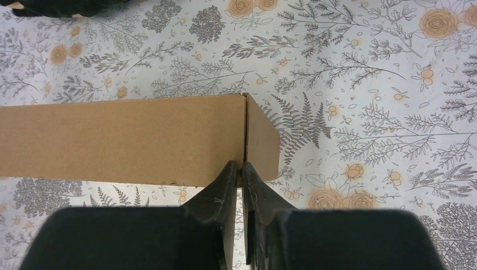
Measured sideways from the fingers, the position of the cardboard near (161,140) is 2 in left.
Looking down the gripper's axis, the fingertips are behind the cardboard near (161,140) by 1 in.
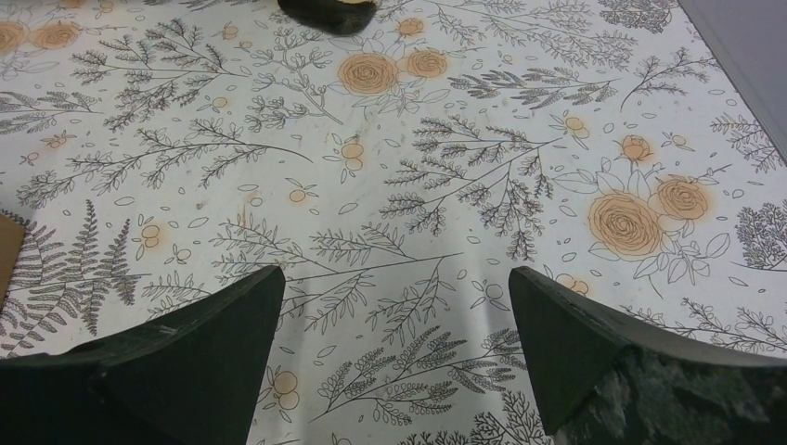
Measured sideways from the fingers, the position of the box near (12,231) is 8 in left.
Looking down the gripper's axis, the fingertips are behind the box near (12,231) by 2 in.
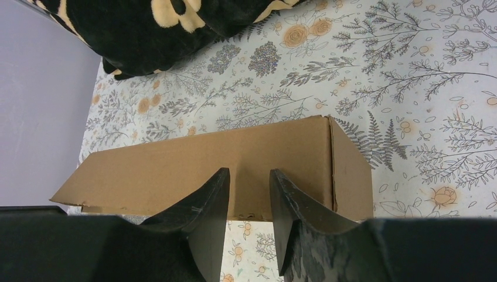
Measured sideways from the fingers, the position of the cardboard near (130,180) is 4 in left.
